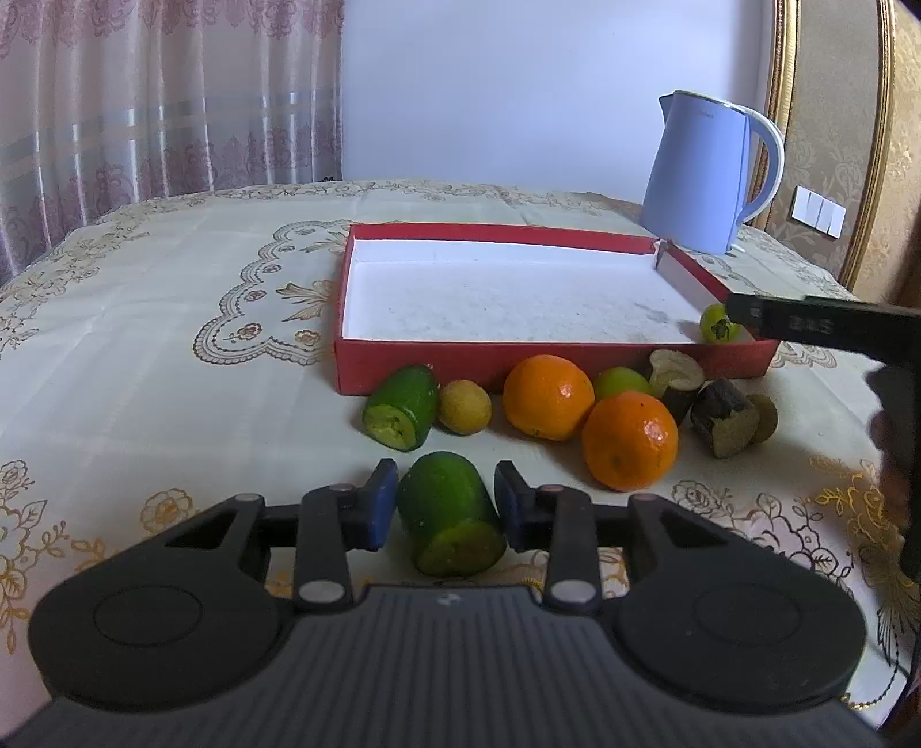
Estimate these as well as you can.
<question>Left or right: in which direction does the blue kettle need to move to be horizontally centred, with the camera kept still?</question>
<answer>left</answer>
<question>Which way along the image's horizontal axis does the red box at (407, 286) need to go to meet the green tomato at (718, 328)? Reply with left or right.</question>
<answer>right</answer>
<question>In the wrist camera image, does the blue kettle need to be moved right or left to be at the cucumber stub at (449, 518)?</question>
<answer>left</answer>
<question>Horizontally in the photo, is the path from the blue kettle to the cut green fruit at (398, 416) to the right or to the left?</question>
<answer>left</answer>
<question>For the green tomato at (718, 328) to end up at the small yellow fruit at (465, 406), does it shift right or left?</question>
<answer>left</answer>
